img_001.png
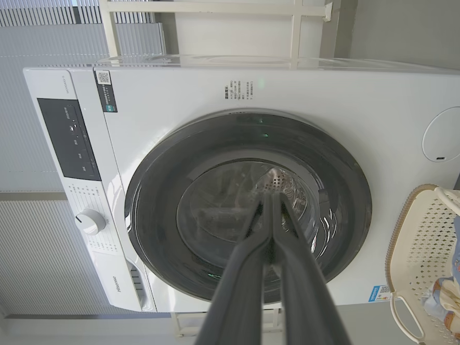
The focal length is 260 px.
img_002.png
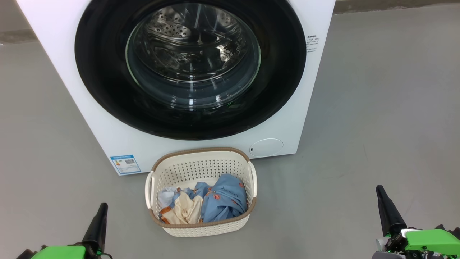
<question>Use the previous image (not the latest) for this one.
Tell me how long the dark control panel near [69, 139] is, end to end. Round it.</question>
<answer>Best guess, 6 in.</answer>
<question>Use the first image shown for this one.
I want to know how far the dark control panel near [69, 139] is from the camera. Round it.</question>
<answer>17 in from the camera.</answer>
